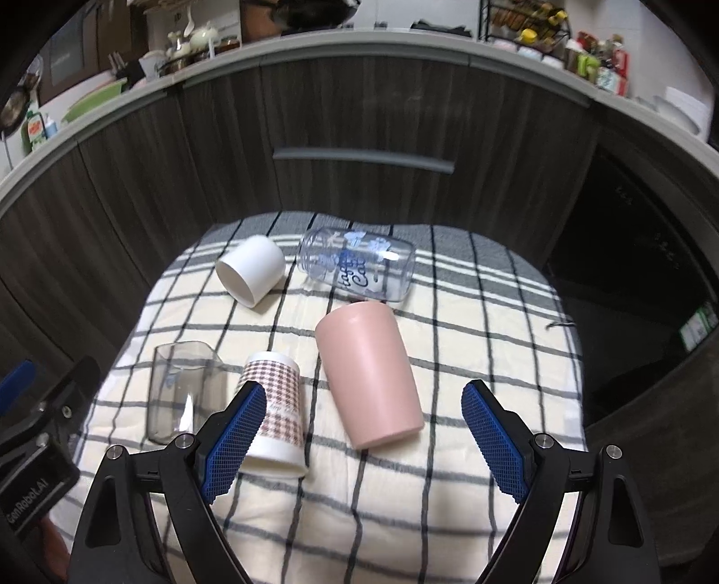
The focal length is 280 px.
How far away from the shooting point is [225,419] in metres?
0.08

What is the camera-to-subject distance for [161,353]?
0.20 m

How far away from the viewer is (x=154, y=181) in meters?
0.69

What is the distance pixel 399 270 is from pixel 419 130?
0.62 meters

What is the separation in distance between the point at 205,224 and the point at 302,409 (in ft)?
3.75

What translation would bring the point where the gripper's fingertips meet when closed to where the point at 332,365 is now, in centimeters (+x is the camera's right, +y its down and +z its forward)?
(-2.6, 0.9, 9.0)

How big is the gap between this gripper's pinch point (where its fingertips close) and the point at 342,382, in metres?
0.08

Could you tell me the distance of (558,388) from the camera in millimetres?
242

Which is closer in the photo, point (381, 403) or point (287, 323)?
point (381, 403)

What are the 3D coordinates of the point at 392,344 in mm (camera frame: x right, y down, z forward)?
(22, 28, 214)

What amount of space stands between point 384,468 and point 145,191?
1051 millimetres

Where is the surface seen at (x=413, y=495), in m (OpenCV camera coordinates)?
(0.042, 0.155, 0.190)

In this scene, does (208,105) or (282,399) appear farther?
(208,105)

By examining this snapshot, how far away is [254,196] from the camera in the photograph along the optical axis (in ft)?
3.15

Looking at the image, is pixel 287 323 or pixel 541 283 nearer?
pixel 287 323

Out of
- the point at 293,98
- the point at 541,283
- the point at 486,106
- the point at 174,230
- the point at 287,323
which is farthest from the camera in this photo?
the point at 174,230

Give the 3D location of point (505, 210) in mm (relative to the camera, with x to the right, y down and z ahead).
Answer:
(456, -317, 768)

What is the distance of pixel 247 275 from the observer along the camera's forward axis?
0.883 feet

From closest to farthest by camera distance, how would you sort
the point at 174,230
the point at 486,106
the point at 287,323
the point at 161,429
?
the point at 161,429
the point at 287,323
the point at 486,106
the point at 174,230

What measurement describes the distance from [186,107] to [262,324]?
99.5 cm

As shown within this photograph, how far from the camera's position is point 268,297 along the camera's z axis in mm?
323

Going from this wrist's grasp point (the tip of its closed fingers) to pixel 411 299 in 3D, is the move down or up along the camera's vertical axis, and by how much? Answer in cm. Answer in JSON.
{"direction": "up", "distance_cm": 4.7}

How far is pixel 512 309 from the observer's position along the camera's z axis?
12.24 inches

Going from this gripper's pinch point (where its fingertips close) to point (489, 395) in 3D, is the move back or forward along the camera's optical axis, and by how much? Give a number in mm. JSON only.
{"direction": "back", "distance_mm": 34}

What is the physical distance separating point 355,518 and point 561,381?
25.7 cm

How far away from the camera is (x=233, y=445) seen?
7.9 cm

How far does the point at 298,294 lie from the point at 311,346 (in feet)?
0.24
